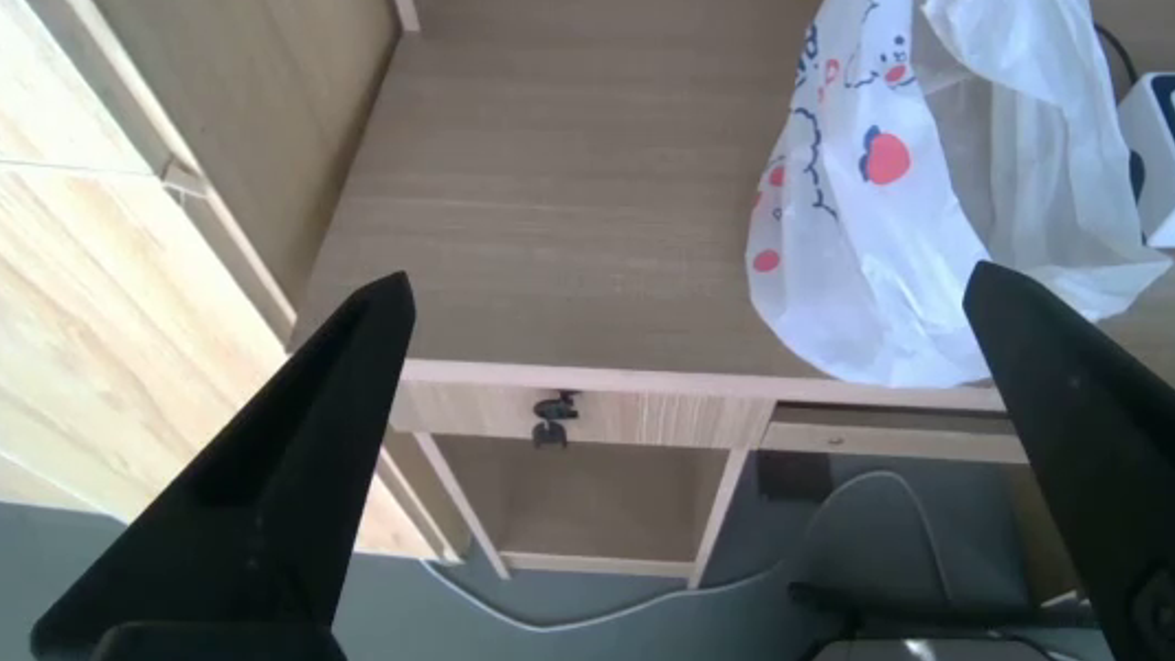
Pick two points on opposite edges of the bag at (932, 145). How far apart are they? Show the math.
Physical size ≈ 24.0 cm
Opposite edges: (758, 198), (1109, 92)
Apparent size = sqrt((1109 - 758)^2 + (198 - 92)^2) = 367 px
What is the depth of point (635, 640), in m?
1.04
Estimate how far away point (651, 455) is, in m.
1.06
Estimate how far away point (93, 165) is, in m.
0.39
